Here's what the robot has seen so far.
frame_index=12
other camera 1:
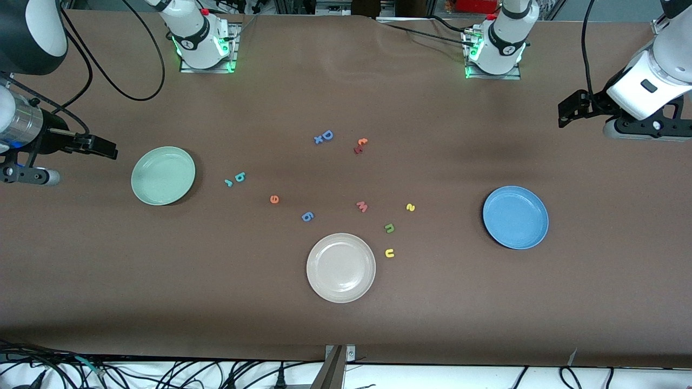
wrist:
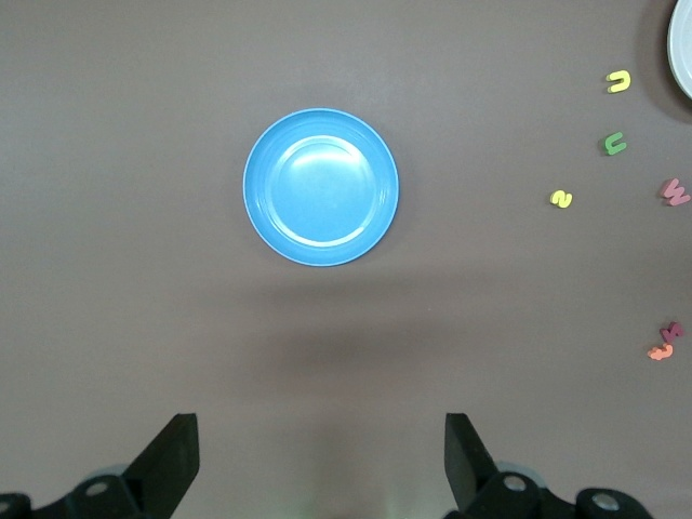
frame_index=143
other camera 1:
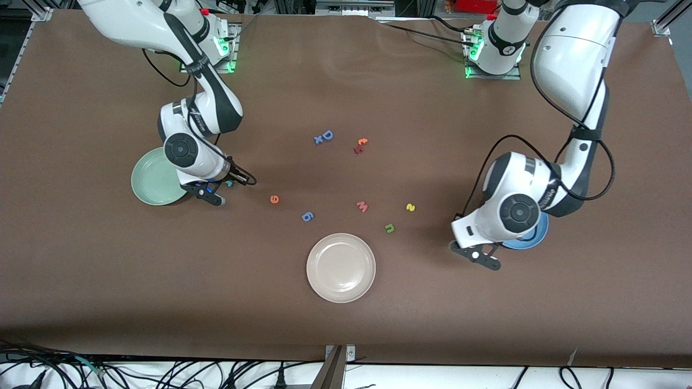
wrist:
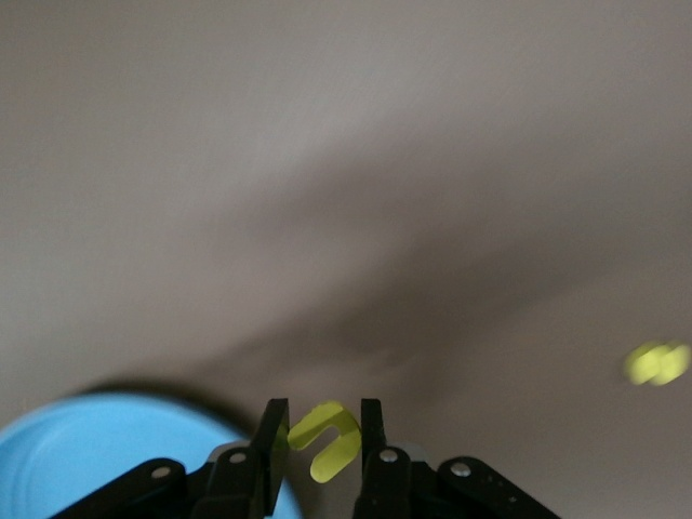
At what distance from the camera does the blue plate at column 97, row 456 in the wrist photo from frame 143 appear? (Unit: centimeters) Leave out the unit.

24.6

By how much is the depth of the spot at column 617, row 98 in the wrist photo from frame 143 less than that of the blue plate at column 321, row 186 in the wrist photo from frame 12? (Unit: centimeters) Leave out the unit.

34.4

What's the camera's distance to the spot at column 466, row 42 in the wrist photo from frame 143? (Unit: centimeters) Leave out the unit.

19.5

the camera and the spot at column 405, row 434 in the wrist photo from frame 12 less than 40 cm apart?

No.

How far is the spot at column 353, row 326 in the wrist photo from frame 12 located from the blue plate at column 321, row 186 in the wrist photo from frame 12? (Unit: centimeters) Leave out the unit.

19.8

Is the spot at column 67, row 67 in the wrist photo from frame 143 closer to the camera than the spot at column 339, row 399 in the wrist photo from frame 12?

Yes.

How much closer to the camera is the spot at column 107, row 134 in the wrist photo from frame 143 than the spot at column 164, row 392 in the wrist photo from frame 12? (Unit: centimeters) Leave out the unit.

40.6

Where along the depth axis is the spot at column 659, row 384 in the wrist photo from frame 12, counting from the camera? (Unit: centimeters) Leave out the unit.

59.8

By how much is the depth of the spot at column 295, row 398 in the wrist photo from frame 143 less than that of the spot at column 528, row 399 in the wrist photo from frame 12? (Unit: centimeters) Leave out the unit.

36.4

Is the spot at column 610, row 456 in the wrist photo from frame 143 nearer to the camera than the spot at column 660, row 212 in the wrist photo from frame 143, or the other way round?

spot at column 660, row 212 in the wrist photo from frame 143

